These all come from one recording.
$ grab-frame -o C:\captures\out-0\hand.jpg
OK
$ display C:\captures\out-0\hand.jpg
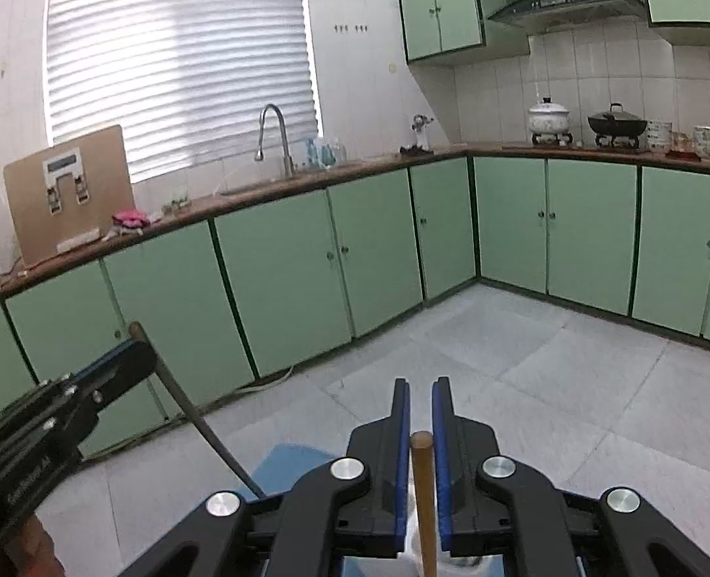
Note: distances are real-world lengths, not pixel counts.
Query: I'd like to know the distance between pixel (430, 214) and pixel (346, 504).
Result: around 6.5 feet
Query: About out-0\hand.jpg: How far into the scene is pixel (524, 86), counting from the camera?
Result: around 6.9 feet
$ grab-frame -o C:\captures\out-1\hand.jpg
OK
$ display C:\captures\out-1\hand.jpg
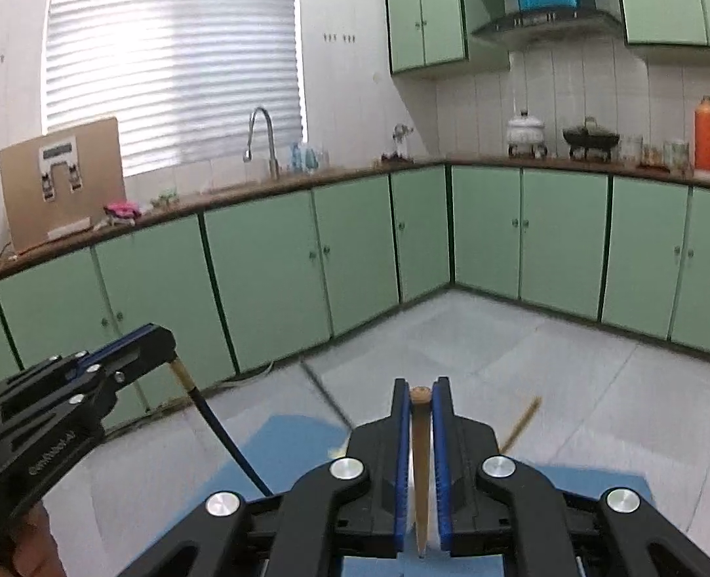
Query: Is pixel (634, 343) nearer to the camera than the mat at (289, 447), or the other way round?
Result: the mat at (289, 447)
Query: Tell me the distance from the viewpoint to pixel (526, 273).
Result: around 6.4 feet
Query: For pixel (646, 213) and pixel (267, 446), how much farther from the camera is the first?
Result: around 2.4 feet
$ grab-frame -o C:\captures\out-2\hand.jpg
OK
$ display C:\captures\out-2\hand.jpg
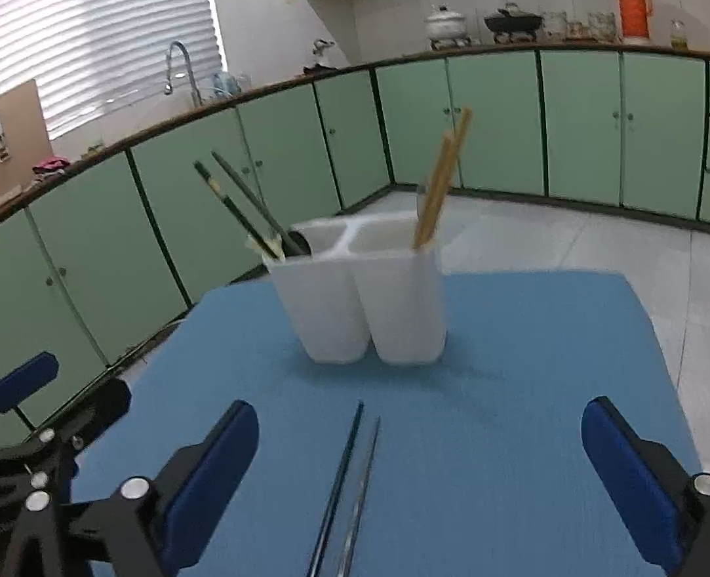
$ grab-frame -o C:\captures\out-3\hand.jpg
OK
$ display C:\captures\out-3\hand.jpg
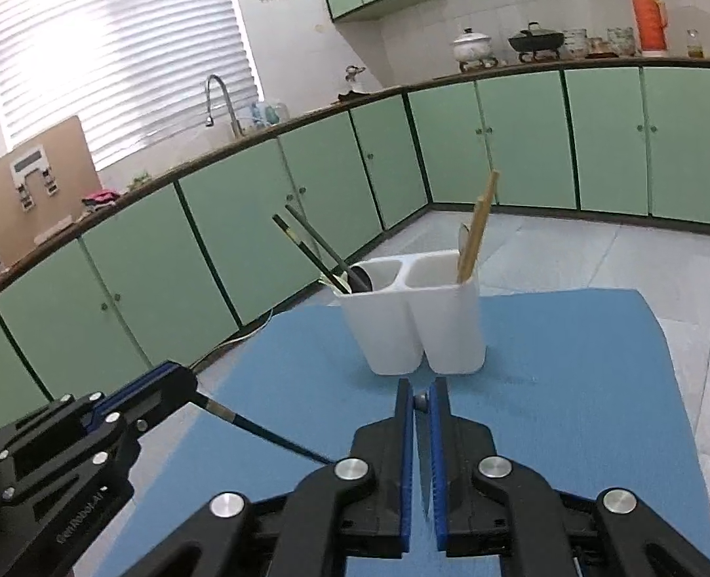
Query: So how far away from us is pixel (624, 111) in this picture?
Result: around 4.2 feet
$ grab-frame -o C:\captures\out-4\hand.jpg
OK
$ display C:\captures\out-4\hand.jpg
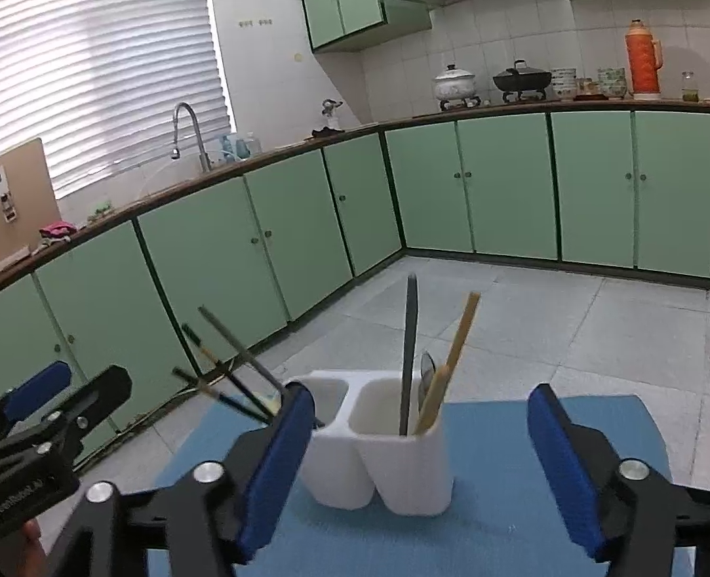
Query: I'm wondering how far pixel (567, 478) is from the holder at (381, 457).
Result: around 0.8 feet
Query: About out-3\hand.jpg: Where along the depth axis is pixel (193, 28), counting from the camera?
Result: around 5.7 feet
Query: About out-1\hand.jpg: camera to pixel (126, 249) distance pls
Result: around 4.2 feet
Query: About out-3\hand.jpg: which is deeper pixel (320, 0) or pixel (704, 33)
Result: pixel (320, 0)
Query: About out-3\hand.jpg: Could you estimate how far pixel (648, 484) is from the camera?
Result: around 0.8 feet
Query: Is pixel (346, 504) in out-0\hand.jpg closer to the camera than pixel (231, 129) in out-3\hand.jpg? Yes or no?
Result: yes
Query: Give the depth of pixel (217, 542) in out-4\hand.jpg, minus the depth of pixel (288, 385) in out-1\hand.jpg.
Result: -5.2 feet
